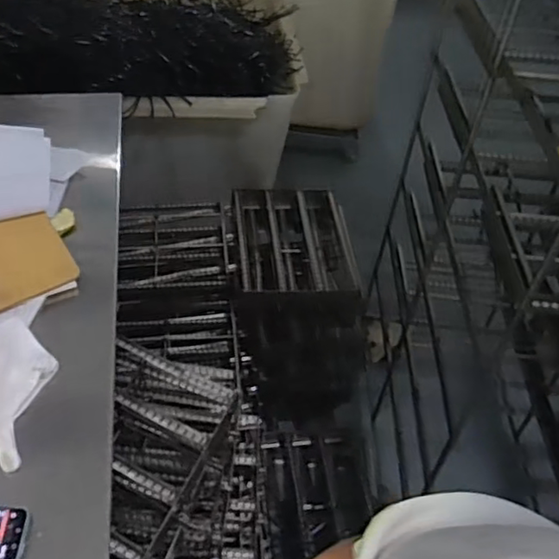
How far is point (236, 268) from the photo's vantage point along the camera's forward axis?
130.3 centimetres

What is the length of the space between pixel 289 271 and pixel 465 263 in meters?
0.44

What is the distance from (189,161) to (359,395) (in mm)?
778

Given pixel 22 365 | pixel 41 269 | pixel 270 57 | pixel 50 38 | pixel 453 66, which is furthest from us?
pixel 270 57

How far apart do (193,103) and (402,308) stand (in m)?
0.67

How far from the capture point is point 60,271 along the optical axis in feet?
2.77

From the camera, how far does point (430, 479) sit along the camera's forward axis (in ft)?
3.75

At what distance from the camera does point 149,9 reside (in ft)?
4.85

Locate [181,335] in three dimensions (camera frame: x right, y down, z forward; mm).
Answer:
(-219, 119, 1334)

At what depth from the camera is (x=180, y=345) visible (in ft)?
4.28

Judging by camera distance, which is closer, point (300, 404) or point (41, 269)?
point (41, 269)

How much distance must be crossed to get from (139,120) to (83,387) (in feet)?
2.39

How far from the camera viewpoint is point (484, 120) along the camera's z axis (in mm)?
916

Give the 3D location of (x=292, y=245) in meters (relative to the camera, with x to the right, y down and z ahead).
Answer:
(0.027, -0.083, 1.407)

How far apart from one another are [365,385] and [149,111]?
0.93m

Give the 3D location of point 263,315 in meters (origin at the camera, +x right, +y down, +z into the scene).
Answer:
(-0.038, 0.075, 1.355)

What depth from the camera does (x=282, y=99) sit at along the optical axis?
138.7 centimetres

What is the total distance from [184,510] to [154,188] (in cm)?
77.9

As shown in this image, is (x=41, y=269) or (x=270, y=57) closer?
(x=41, y=269)

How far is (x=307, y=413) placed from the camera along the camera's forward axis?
1.57m

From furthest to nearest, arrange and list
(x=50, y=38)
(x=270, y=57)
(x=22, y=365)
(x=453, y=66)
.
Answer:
(x=270, y=57), (x=50, y=38), (x=453, y=66), (x=22, y=365)

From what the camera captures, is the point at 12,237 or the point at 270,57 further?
the point at 270,57

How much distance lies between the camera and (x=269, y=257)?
1.34 m
